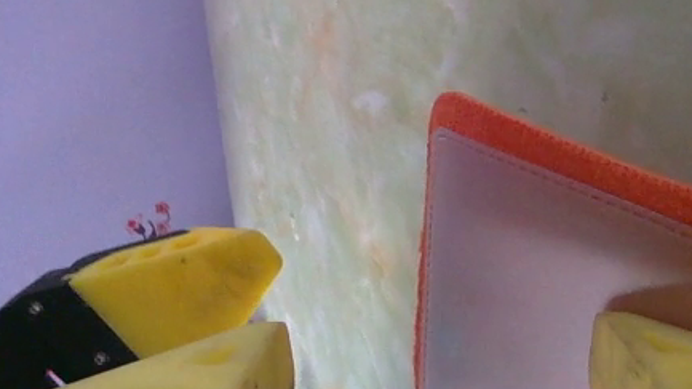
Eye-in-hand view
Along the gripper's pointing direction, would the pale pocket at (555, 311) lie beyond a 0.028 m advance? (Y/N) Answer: N
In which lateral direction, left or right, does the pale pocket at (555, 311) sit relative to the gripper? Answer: Right, no doubt.
